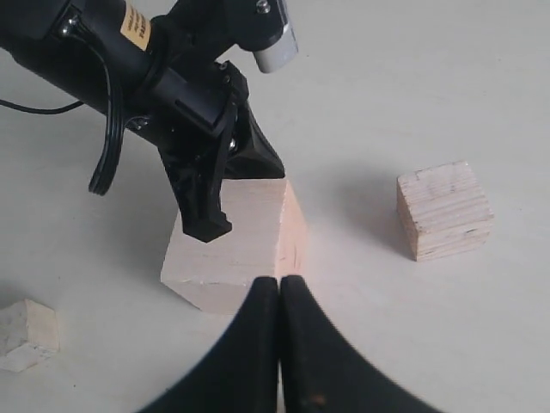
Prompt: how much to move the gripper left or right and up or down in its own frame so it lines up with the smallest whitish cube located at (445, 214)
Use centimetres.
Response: 11.8 cm to the right and 4.4 cm down.

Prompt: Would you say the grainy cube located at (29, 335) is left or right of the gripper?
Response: Left.

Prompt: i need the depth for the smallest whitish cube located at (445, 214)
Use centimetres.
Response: Approx. 29.1 cm.

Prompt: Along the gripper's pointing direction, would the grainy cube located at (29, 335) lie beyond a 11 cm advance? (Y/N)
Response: Y.

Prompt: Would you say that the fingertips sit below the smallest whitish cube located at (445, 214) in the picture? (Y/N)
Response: Y.

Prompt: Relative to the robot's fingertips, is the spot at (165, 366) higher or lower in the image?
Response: Lower.

